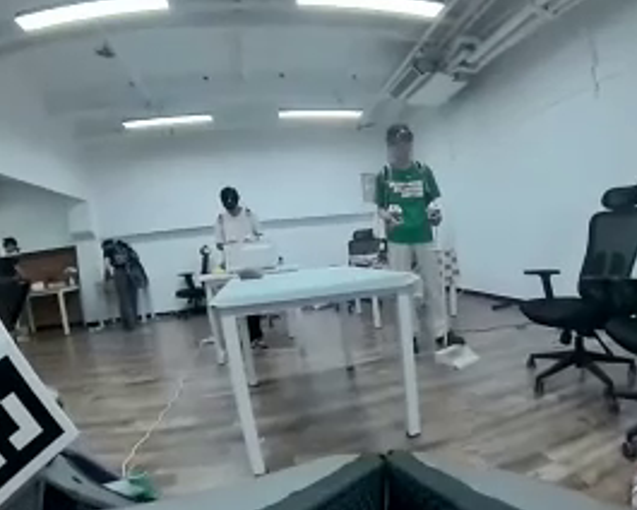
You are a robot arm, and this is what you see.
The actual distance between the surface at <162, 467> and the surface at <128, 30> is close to 13 feet.
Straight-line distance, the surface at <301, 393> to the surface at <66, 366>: 9 feet.
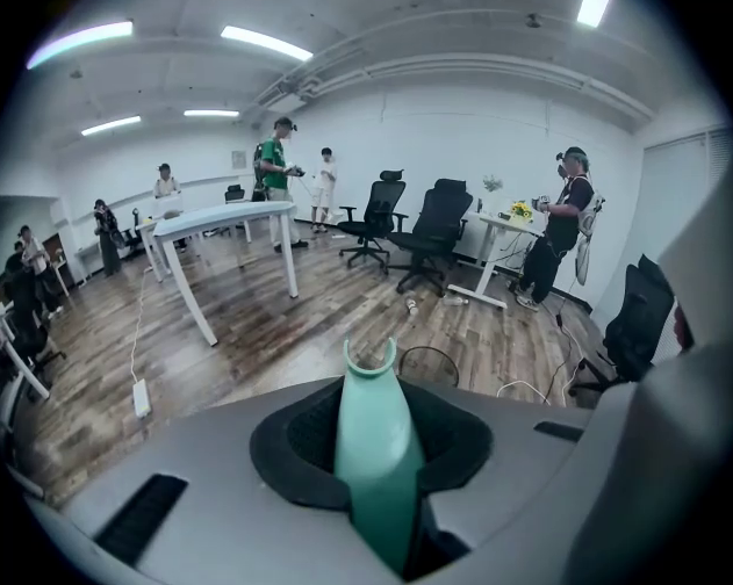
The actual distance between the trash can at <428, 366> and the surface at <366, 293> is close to 3 feet.
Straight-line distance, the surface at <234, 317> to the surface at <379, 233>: 5 feet.
